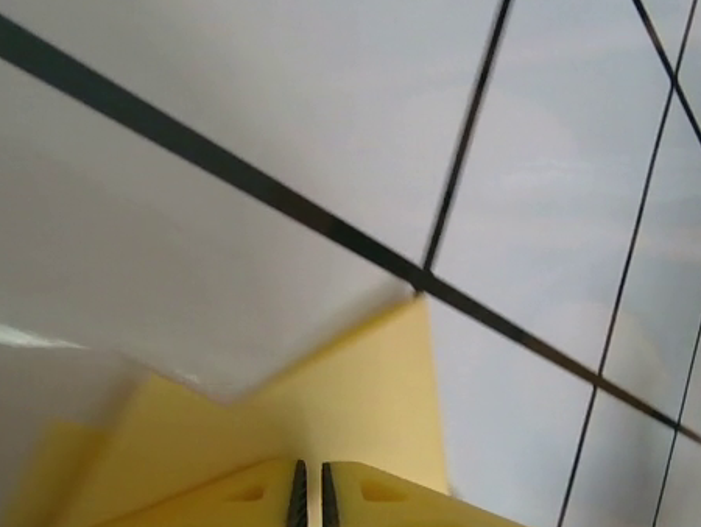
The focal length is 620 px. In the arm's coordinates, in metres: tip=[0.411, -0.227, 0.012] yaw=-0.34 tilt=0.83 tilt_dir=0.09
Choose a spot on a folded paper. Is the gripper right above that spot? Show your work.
Folded paper: at (369, 387)
Where the gripper would land: (297, 480)
Offset right in the image: about 0.018 m
Offset up in the image: about 0.011 m
Image right, in the arm's axes = (cos(yaw), sin(yaw)) = (cos(-0.34), sin(-0.34)) = (0.943, -0.333)
Image up, in the arm's axes = (-sin(yaw), cos(yaw)) = (0.333, 0.943)
Move = offset right * image right + offset up * image up = 0.018 * (0.943, -0.333) + 0.011 * (0.333, 0.943) = (0.021, 0.004) m
Goal = tip + move = (0.411, -0.227) + (0.021, 0.004) = (0.432, -0.223) m
Distance to move = sqrt(0.021^2 + 0.004^2) = 0.021 m
Lined up (within 0.02 m)? 0.021 >= 0.02, so no
